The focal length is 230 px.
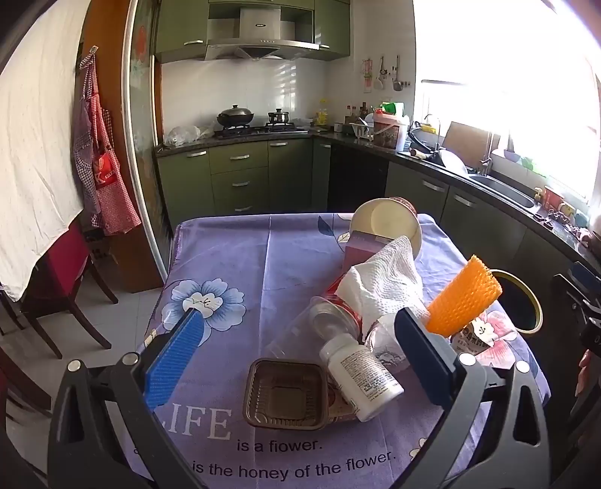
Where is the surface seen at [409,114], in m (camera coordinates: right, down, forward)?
(0.869, -1.039, 1.452)

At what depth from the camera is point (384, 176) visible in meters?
1.207

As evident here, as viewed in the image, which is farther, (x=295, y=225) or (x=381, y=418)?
(x=295, y=225)

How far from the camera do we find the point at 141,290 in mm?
1286

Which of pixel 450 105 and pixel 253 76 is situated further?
pixel 253 76

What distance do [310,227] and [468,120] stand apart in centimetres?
150.9

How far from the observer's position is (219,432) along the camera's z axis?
0.581 feet

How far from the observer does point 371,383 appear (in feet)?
0.529

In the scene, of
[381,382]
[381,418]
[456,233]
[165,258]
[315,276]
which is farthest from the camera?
[165,258]

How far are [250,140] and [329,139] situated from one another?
0.604 meters

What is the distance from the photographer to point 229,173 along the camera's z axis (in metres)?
1.692

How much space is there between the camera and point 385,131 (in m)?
1.164

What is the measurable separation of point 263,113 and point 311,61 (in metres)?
0.823

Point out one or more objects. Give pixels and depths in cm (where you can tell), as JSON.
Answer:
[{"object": "white paper towel", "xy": [382, 285], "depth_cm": 28.7}, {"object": "tipped noodle cup", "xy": [387, 222], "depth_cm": 38.9}, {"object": "brown plastic tray", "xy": [285, 393], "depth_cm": 19.2}, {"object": "purple flowered tablecloth", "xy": [233, 259], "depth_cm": 43.8}, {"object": "clear cup", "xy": [319, 325]}, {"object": "white pill bottle", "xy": [358, 374], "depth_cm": 17.2}]

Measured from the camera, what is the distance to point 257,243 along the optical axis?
483 millimetres

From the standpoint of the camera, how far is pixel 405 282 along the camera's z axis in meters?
0.292

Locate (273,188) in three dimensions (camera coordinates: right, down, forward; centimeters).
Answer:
(-21.1, -49.2, 191.1)

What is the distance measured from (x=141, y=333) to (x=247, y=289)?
1128 millimetres
